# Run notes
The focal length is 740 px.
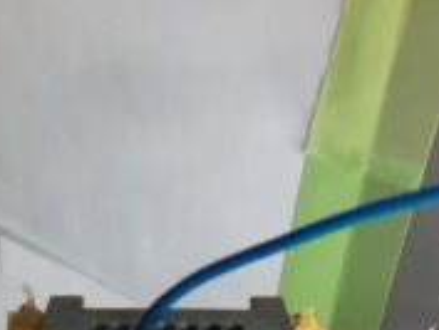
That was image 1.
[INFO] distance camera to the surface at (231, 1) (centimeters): 34
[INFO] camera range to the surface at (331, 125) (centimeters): 33
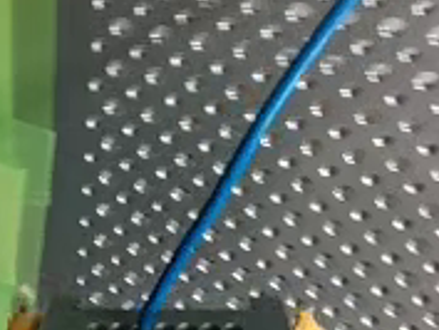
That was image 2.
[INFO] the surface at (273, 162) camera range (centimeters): 37
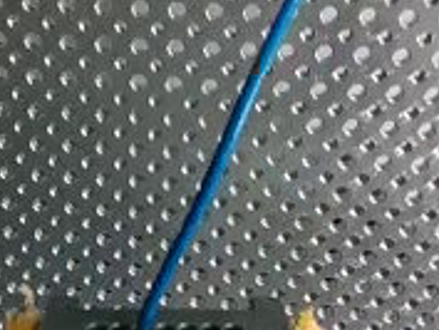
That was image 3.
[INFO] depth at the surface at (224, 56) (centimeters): 42
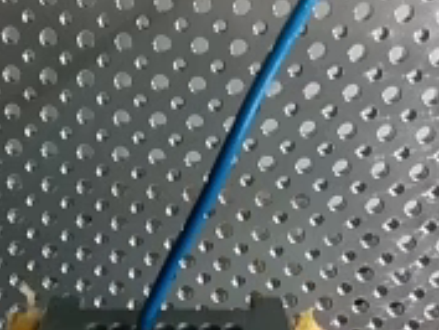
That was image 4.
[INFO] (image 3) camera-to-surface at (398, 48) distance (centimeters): 41
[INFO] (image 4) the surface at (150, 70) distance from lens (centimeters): 40
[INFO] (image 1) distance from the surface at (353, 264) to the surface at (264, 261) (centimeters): 4
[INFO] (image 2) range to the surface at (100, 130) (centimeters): 38
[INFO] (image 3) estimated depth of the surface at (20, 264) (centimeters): 47
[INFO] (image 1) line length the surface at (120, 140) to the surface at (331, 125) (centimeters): 11
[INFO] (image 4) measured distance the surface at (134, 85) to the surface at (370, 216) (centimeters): 15
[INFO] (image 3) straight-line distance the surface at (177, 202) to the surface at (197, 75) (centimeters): 8
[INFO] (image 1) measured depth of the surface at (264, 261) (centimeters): 36
